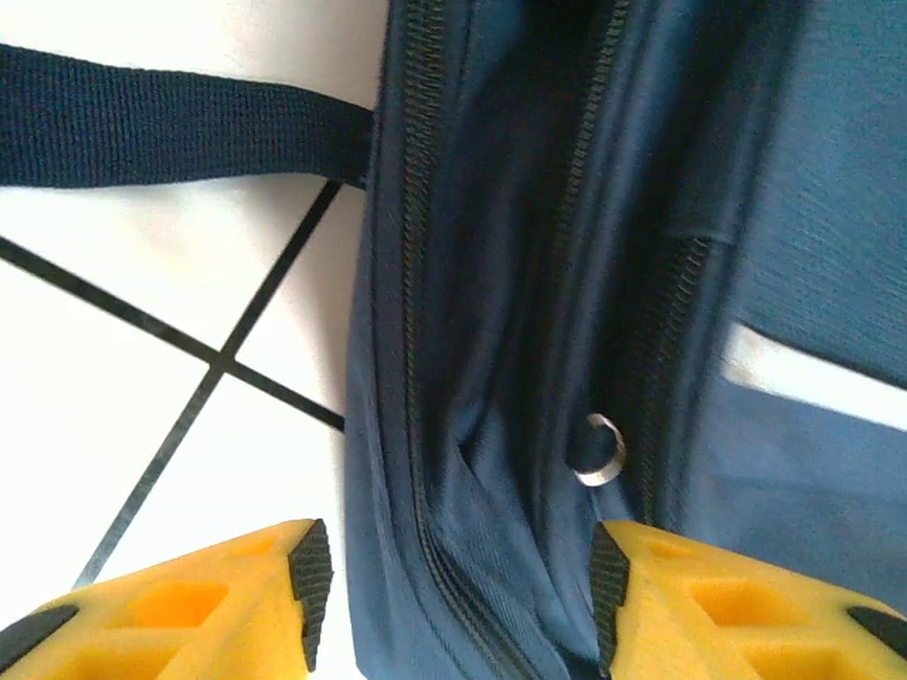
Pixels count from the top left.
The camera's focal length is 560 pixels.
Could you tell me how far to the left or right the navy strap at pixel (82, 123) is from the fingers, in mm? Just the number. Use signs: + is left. 73
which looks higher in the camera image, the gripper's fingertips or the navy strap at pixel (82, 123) the navy strap at pixel (82, 123)
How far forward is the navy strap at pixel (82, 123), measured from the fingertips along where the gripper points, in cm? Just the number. 4.6
